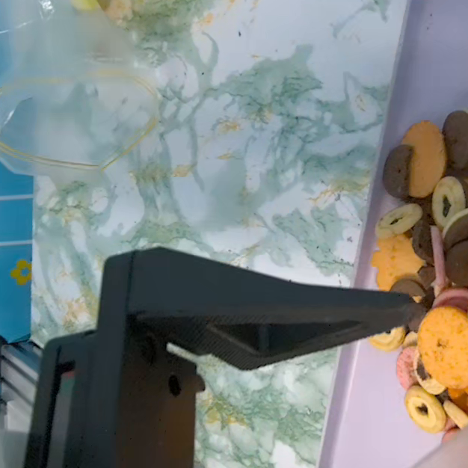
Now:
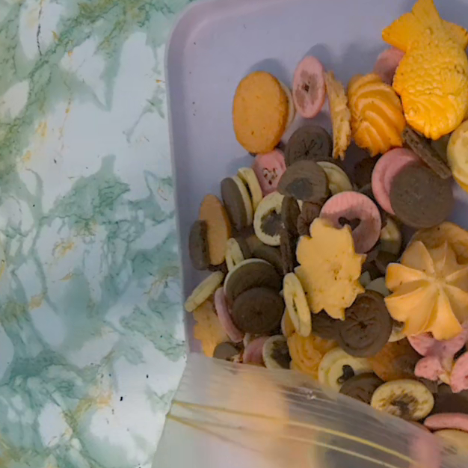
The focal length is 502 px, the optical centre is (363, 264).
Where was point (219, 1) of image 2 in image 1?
out of view
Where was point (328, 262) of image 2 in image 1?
out of view
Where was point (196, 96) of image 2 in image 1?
[440, 8]
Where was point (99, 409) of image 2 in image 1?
hidden
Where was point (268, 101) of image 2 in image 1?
out of view
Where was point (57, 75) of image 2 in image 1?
out of view
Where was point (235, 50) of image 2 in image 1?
out of view
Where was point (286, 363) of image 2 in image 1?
out of view
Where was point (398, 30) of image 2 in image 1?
out of view
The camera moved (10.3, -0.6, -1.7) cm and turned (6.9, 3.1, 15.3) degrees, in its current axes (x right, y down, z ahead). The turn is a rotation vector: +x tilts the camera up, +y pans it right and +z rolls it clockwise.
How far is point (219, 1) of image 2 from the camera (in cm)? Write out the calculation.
Same point in image 1: out of view, so can't triangulate
Depth ≈ 29.6 cm
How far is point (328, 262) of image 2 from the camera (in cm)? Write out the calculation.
Same point in image 1: out of view, so can't triangulate
Depth ≈ 23.9 cm
